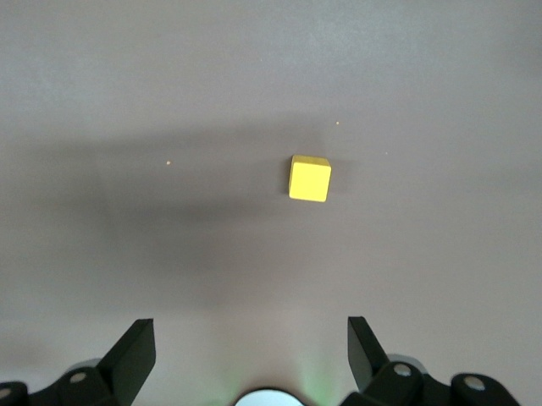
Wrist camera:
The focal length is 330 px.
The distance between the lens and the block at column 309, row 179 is 43.2 centimeters.
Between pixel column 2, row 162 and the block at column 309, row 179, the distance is 45.8 centimeters.
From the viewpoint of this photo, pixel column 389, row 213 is 49.4 centimeters away.
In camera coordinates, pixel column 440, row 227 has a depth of 49.9 centimeters.
